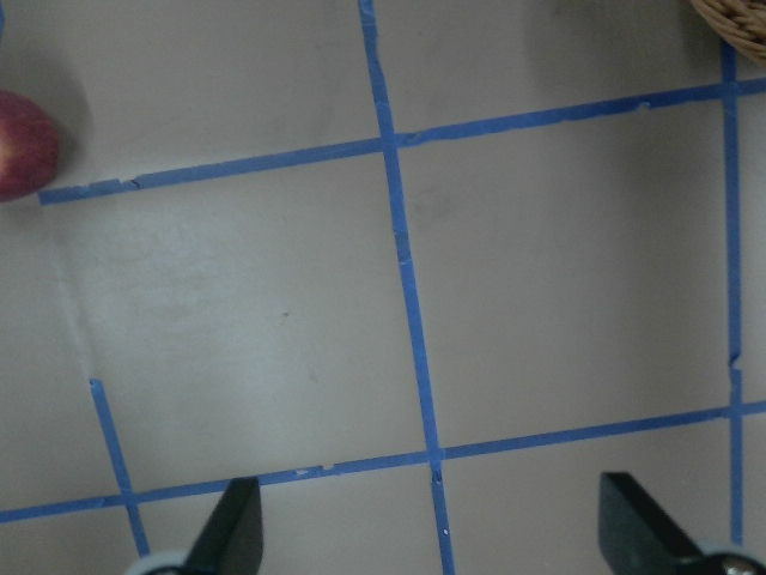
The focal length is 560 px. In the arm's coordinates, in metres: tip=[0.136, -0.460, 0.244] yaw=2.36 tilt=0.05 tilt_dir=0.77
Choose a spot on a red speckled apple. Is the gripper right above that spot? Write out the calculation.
Red speckled apple: pixel (28, 131)
Spot straight below the gripper: (402, 312)
Gap right in the picture ~ -0.231 m
Gap up in the picture ~ 0.130 m
Picture right, in the arm's axes = (cos(yaw), sin(yaw)) = (cos(2.36), sin(2.36)) = (-0.710, 0.704)
Picture up, in the arm's axes = (-sin(yaw), cos(yaw)) = (-0.704, -0.710)
Move = gap right * picture right + gap up * picture up = -0.231 * (-0.710, 0.704) + 0.130 * (-0.704, -0.710) = (0.072, -0.255) m
Target = tip + move = (0.136, -0.460) + (0.072, -0.255) = (0.208, -0.715) m
Distance to move = sqrt(0.072**2 + (-0.255)**2) = 0.265 m
Lined up (within 0.02 m)? 0.265 >= 0.02, so no
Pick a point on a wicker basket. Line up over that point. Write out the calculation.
Wicker basket: pixel (737, 20)
Spot straight below the gripper: (402, 312)
Gap right in the picture ~ 0.186 m
Gap up in the picture ~ 0.176 m
Picture right, in the arm's axes = (cos(yaw), sin(yaw)) = (cos(2.36), sin(2.36)) = (-0.710, 0.704)
Picture up, in the arm's axes = (-sin(yaw), cos(yaw)) = (-0.704, -0.710)
Move = gap right * picture right + gap up * picture up = 0.186 * (-0.710, 0.704) + 0.176 * (-0.704, -0.710) = (-0.256, 0.006) m
Target = tip + move = (0.136, -0.460) + (-0.256, 0.006) = (-0.120, -0.454) m
Distance to move = sqrt((-0.256)**2 + 0.006**2) = 0.256 m
Lined up already (within 0.02 m)? 0.256 >= 0.02, so no
